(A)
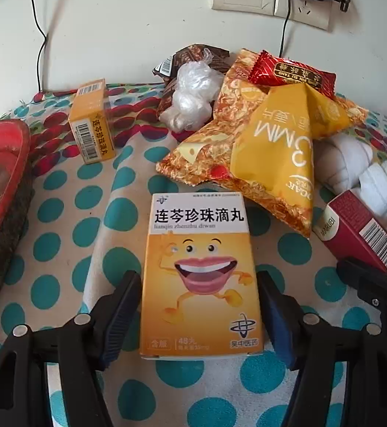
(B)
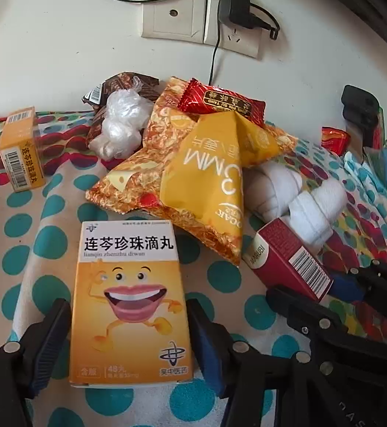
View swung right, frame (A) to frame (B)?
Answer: yes
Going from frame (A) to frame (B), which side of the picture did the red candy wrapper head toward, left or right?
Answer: left
